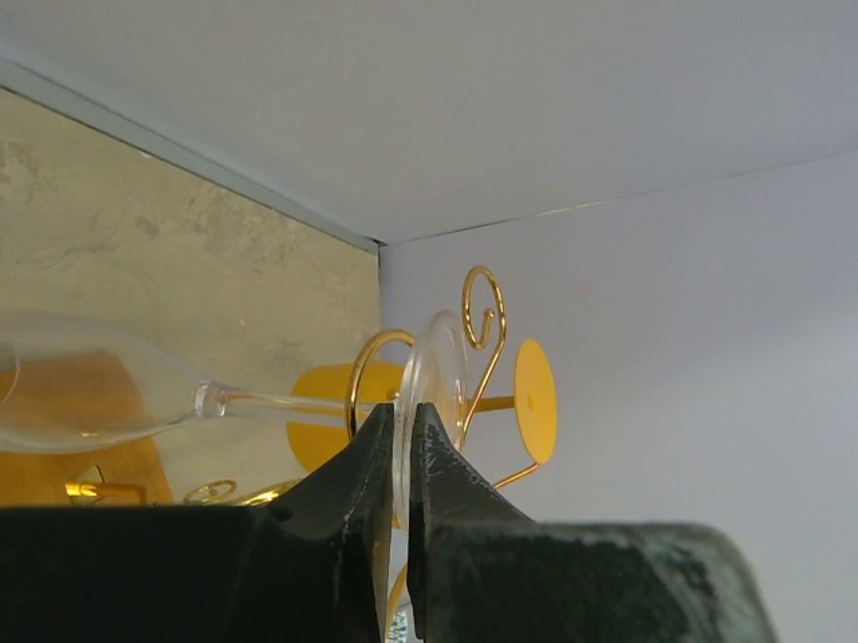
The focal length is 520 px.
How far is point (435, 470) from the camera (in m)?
0.092
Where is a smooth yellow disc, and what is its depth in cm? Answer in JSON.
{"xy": [534, 395], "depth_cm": 32.1}
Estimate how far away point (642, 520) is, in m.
0.033
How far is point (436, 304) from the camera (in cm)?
84.1
